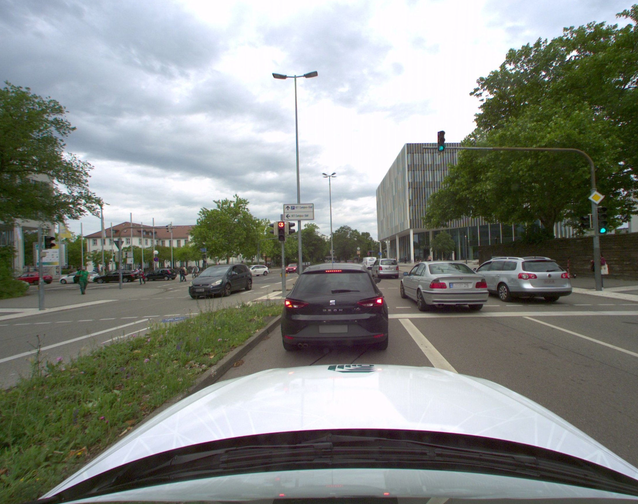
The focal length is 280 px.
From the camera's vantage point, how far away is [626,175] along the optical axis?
16897mm

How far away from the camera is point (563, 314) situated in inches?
260

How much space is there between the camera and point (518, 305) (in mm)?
8063

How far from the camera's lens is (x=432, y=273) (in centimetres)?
715

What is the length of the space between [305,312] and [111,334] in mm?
5506

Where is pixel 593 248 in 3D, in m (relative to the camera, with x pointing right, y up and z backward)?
(15.00, 0.23, -13.94)

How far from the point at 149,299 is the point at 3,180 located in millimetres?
16577

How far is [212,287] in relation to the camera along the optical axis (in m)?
14.6

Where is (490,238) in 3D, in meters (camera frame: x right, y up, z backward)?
(38.09, 2.99, -59.04)

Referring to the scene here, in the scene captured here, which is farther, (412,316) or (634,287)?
(634,287)

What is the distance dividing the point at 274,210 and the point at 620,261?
18191 millimetres

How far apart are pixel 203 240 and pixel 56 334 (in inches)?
1534

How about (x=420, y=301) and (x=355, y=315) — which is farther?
(x=420, y=301)

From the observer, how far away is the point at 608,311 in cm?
668

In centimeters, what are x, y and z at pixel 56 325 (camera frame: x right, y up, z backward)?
(-790, -220, -940)

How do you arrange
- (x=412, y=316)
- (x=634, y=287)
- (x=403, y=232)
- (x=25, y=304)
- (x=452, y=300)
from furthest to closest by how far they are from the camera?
(x=403, y=232), (x=25, y=304), (x=634, y=287), (x=412, y=316), (x=452, y=300)

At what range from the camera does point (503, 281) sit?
8881 millimetres

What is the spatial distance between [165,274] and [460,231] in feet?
201

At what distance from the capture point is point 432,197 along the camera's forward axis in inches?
819

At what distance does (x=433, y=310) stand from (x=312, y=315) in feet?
13.1

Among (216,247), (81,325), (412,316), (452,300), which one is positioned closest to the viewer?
(452,300)

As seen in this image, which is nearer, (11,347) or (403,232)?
(11,347)

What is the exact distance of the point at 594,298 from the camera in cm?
887
